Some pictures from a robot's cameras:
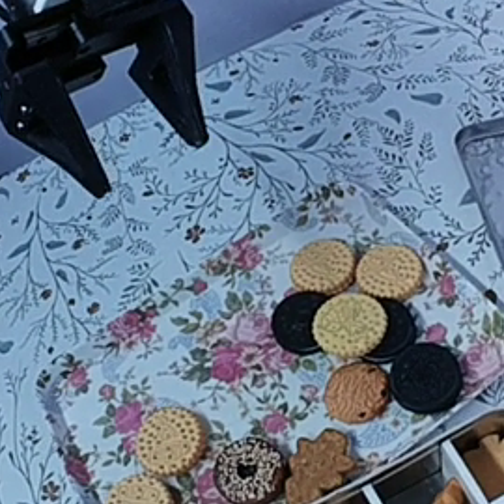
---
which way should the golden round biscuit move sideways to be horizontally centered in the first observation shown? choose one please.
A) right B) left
B
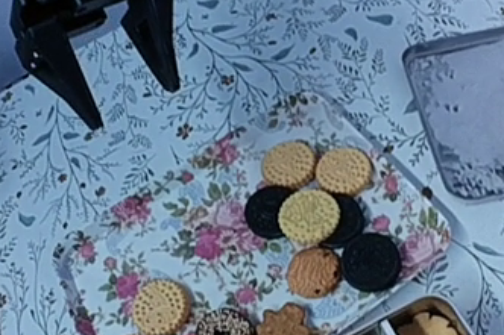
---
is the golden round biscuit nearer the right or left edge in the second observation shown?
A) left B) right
B
